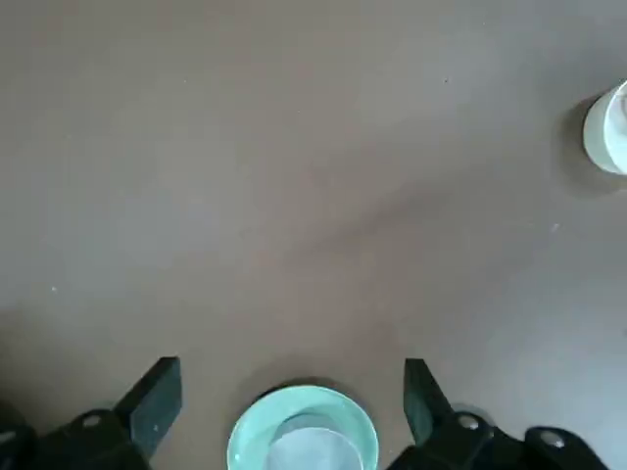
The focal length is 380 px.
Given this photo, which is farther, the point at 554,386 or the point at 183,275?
the point at 554,386

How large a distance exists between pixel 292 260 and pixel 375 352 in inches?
6.14

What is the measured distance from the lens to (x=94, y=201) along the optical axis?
0.426m

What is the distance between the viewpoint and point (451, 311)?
0.472 m

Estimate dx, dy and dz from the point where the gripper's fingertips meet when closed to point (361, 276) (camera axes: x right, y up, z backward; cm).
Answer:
(6.4, 0.7, -30.2)

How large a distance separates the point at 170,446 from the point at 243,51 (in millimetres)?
481

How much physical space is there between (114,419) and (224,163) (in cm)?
36.2

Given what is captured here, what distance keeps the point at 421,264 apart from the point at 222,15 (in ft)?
1.187

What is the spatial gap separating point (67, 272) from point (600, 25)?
0.679 metres

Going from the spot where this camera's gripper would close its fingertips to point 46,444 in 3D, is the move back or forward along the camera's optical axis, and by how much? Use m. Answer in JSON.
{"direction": "back", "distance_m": 0.060}

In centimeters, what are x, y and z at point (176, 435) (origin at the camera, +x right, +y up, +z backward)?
(-17.2, -24.3, -46.9)

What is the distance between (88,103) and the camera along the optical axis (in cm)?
41.3

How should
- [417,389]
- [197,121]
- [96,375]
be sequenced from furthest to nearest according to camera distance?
[96,375], [197,121], [417,389]

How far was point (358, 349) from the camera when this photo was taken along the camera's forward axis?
470 millimetres

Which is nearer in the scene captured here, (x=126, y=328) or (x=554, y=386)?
(x=126, y=328)

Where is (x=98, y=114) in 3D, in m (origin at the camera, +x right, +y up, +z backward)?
(-0.239, 0.139, -0.415)

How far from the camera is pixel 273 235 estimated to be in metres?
0.445

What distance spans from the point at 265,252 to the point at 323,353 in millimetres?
145

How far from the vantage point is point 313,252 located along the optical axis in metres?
0.450

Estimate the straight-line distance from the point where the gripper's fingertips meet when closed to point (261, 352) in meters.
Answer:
0.323

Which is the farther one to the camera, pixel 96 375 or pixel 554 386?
pixel 554 386

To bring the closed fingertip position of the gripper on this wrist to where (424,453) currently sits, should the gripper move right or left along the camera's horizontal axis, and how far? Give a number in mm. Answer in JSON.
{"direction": "right", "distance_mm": 31}

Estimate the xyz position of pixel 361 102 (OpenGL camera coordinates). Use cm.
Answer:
(5.2, 15.7, -43.2)

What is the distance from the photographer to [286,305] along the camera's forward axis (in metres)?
0.457

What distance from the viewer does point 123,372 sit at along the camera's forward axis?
454 millimetres

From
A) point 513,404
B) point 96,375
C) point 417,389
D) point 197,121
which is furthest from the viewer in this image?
point 513,404

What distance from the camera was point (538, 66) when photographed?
0.440m
